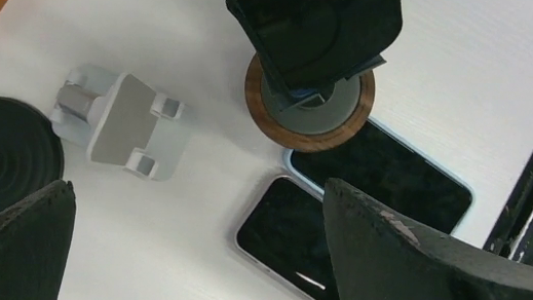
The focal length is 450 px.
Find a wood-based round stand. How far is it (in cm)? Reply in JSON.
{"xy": [288, 138], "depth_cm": 32.2}
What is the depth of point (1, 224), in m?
0.10
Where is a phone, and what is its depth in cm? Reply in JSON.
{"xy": [373, 162], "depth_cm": 36.2}
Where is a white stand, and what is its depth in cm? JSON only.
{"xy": [115, 117], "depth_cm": 28.3}
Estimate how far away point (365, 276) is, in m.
0.11
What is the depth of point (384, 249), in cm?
9.8
